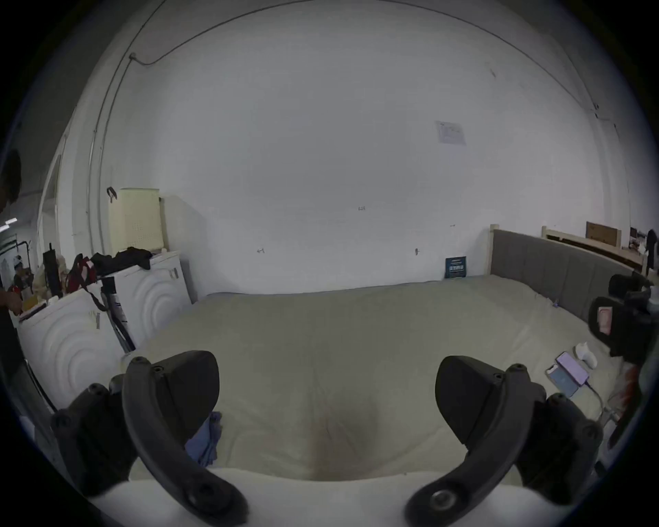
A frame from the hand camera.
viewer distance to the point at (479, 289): 86.4 centimetres
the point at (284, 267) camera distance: 120.0 centimetres
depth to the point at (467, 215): 107.8 centimetres
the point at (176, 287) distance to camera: 102.1 centimetres
